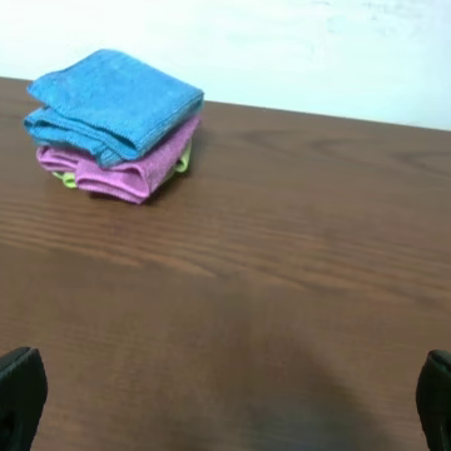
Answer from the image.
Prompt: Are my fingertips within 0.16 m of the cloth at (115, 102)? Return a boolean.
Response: false

